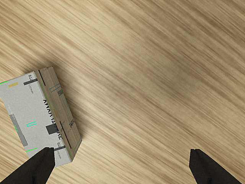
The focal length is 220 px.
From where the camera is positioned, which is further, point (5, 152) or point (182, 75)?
point (5, 152)

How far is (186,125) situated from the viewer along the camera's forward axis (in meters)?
0.204

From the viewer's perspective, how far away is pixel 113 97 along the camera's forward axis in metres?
0.200

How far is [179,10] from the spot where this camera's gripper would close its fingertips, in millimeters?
129

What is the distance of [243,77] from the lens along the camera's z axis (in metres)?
0.193

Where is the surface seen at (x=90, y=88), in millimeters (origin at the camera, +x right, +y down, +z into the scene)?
(-30, -3, 198)

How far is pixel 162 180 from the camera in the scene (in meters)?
0.217

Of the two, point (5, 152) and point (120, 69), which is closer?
point (120, 69)

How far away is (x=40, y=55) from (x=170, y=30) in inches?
4.56

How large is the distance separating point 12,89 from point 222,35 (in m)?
0.174

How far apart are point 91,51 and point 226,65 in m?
0.119

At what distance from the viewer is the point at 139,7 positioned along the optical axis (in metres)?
0.182

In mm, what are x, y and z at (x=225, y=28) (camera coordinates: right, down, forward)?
(87, -54, 184)

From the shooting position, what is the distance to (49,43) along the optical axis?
0.190m

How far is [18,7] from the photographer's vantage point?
7.27 inches

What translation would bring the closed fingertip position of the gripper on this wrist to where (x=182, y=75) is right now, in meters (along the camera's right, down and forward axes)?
(0.054, -0.053, 0.067)

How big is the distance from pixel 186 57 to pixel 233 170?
122 millimetres

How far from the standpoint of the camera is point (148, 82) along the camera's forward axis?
0.642ft

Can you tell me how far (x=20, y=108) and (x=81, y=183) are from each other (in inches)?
4.15

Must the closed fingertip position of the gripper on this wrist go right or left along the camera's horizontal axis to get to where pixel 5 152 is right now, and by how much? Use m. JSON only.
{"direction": "left", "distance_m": 0.115}

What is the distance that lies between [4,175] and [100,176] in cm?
9.9

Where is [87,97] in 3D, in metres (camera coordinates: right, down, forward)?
(-0.032, 0.005, 0.200)

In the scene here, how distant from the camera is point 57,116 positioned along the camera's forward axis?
0.171 metres

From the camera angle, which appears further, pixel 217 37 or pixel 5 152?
pixel 5 152
